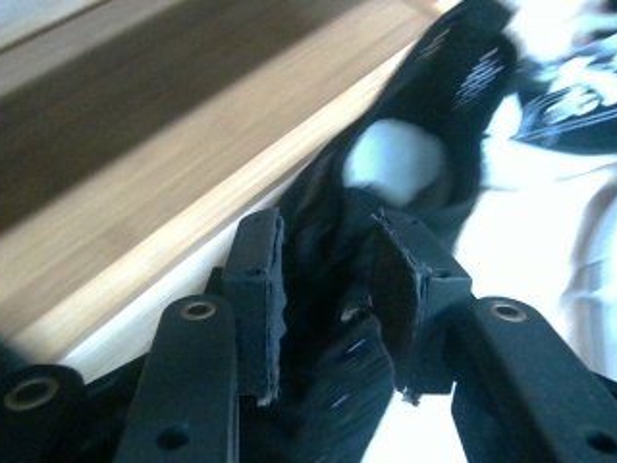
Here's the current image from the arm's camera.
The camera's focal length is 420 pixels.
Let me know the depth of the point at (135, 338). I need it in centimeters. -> 21.0 cm.
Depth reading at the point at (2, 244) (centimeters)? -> 22.0 cm.
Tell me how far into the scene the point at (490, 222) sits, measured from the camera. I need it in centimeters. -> 26.0 cm.
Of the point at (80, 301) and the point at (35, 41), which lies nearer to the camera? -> The point at (80, 301).
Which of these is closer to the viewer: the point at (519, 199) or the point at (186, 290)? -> The point at (186, 290).
